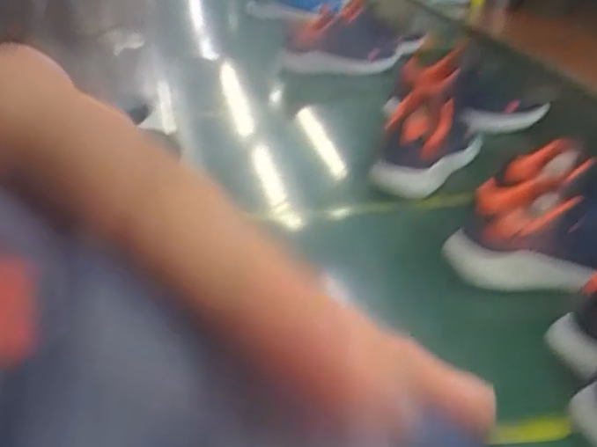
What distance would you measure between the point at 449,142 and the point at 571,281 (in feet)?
0.89

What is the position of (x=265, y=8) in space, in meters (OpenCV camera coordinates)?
(-0.113, -0.739, 2.084)

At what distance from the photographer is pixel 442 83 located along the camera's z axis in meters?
0.98

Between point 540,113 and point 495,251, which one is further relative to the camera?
point 540,113

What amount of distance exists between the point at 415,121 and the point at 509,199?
0.588 feet

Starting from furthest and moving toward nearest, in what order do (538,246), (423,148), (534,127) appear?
(534,127) → (423,148) → (538,246)

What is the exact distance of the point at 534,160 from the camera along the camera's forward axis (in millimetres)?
710

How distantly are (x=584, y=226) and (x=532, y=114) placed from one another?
0.44m

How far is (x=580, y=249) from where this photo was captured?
0.62 metres

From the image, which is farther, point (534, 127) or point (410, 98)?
point (534, 127)

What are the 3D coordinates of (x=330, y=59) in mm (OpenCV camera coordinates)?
(69, -354, 1307)

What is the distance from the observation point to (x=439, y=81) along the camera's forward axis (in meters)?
0.99

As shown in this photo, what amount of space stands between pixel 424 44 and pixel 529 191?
816 millimetres

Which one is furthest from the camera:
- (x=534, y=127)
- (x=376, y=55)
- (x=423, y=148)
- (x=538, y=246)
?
(x=376, y=55)

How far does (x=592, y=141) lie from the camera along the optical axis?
1.01 metres

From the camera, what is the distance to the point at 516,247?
61.9 cm

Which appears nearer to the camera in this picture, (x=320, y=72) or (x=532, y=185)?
(x=532, y=185)

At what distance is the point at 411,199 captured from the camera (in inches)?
32.30

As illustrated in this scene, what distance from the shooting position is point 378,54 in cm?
131.2

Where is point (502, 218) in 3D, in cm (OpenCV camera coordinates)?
(20.8, -0.5, 61.9)

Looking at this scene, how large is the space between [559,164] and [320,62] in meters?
0.73

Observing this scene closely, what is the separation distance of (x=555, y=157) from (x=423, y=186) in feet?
0.56

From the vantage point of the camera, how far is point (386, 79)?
134.6 centimetres
